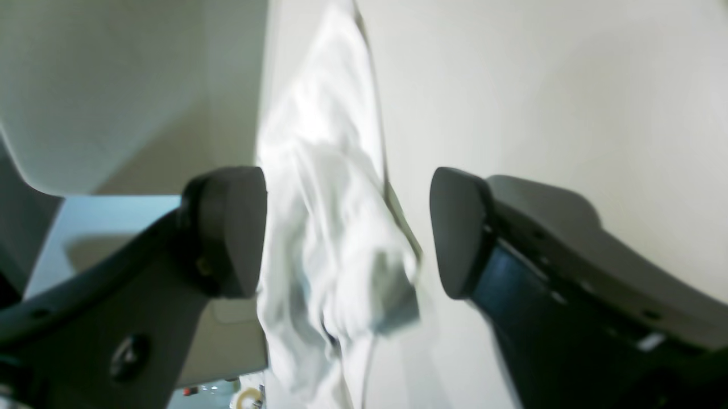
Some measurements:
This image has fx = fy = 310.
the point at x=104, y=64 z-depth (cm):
47
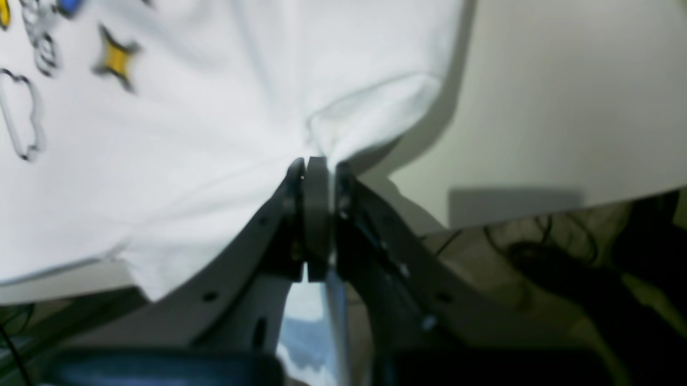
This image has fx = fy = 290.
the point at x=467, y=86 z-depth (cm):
11
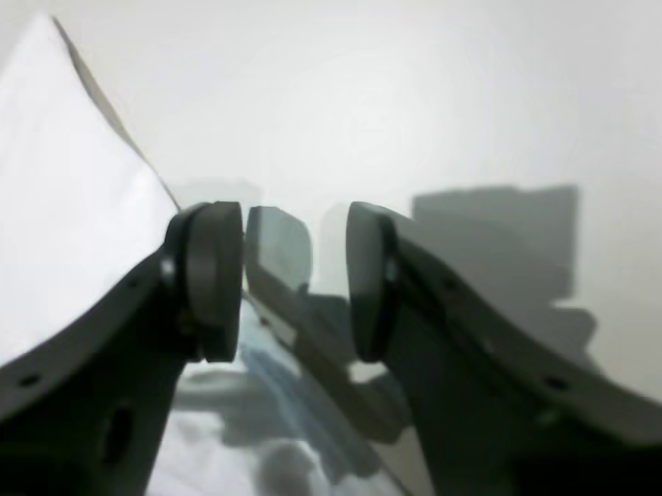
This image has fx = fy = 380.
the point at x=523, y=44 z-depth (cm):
10
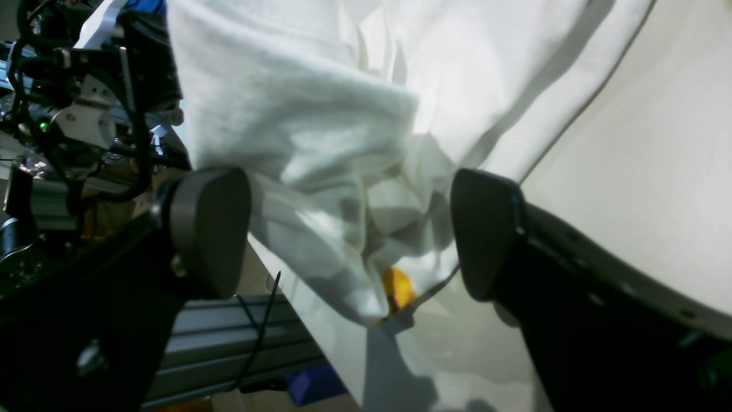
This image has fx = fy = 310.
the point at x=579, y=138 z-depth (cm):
14
